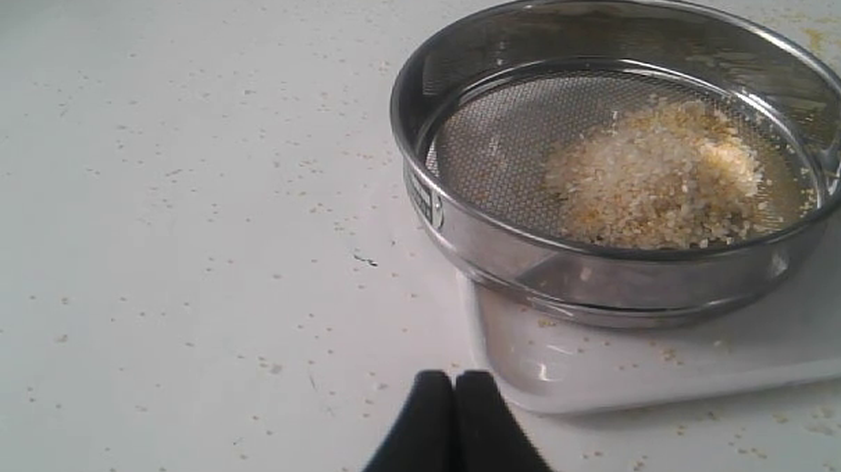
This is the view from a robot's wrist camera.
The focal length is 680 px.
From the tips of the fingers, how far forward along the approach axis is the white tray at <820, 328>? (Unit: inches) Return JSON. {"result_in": 6.0}
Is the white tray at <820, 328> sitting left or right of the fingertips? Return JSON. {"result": "right"}
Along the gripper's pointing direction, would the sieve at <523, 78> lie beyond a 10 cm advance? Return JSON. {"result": true}
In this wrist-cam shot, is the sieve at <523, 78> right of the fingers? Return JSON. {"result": true}
